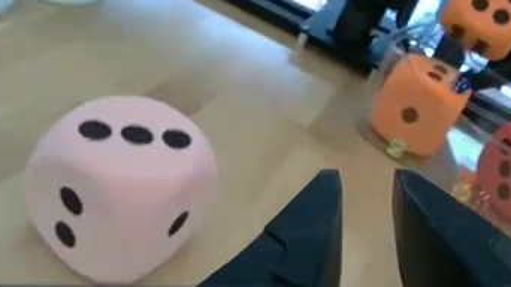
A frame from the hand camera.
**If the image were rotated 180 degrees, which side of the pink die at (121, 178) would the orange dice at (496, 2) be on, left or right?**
left

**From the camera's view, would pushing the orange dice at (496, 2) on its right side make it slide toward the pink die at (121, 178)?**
yes

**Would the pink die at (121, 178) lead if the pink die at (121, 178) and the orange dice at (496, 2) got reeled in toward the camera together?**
yes

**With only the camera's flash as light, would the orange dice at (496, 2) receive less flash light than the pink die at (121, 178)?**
yes

